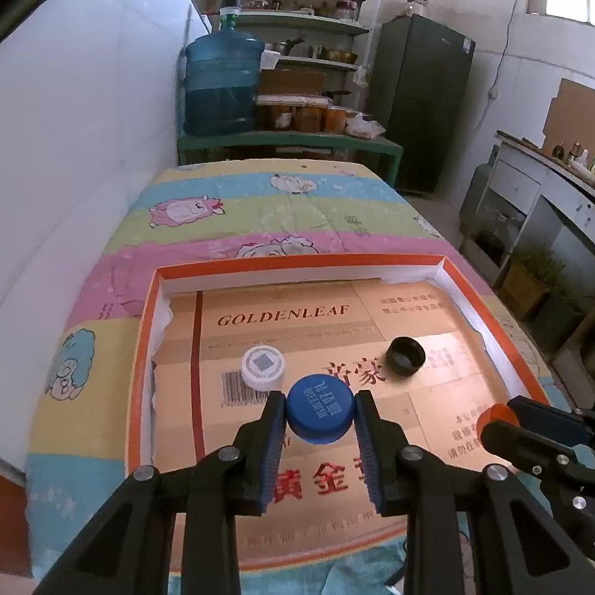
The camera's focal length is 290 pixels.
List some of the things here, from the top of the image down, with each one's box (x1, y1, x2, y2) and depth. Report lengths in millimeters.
brown food jar: [268, 105, 292, 131], 794 mm
brown food jar: [293, 107, 323, 133], 828 mm
brown food jar: [323, 107, 348, 134], 851 mm
white plastic bag: [346, 113, 385, 139], 866 mm
green wooden bench: [177, 131, 403, 187], 715 mm
brown cardboard sheet: [154, 280, 508, 569], 143 mm
black bottle cap: [386, 336, 426, 376], 220 mm
white bottle cap: [241, 345, 285, 392], 182 mm

